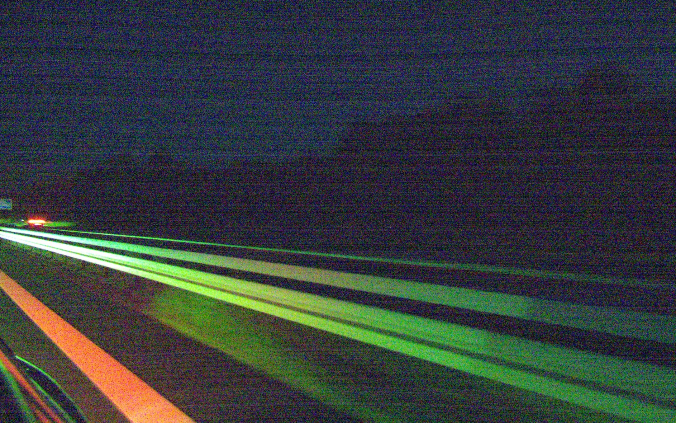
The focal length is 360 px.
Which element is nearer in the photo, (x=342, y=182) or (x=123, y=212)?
(x=342, y=182)

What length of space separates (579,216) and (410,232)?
35.1ft

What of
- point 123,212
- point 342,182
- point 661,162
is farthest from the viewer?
point 123,212

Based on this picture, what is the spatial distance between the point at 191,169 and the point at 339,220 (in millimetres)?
41190

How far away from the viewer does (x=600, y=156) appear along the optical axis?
22.2m

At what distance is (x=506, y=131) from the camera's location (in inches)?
1182

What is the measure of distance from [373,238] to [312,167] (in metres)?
17.1

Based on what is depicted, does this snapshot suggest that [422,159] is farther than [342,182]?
No

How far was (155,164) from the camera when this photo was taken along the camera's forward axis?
68135mm

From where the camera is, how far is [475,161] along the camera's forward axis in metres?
26.8

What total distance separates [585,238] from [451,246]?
23.4ft

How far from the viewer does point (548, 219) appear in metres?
22.6

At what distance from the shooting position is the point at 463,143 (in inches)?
1142

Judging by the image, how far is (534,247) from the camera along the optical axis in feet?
63.6

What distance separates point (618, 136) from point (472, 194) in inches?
373

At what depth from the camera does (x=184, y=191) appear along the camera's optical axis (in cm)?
5711

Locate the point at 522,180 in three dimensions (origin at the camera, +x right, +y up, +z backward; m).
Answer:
(12.58, 2.05, -24.55)

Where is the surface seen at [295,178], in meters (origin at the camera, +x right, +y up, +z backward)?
(-4.85, 3.74, -41.13)

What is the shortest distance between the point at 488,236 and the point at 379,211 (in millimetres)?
11681

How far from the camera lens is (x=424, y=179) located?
98.7 ft

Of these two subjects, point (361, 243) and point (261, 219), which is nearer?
point (361, 243)

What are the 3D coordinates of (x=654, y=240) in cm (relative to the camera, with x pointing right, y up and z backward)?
(1539, -137, -1762)

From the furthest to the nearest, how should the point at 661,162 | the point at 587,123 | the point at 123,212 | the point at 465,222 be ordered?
the point at 123,212 → the point at 465,222 → the point at 587,123 → the point at 661,162
